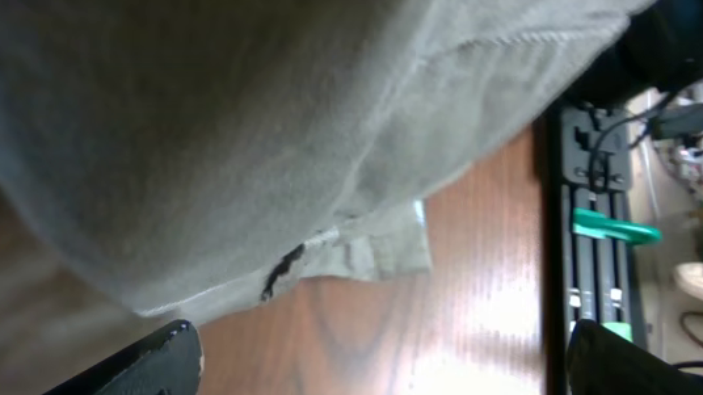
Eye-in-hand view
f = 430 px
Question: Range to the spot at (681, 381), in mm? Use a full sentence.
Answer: From the lens, the spot at (681, 381) is about 63 millimeters away.

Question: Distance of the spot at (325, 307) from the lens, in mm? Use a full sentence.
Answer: The distance between the lens and the spot at (325, 307) is 319 millimeters.

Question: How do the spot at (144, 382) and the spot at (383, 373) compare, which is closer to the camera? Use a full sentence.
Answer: Looking at the spot at (144, 382) and the spot at (383, 373), what sits nearer the lens is the spot at (144, 382).

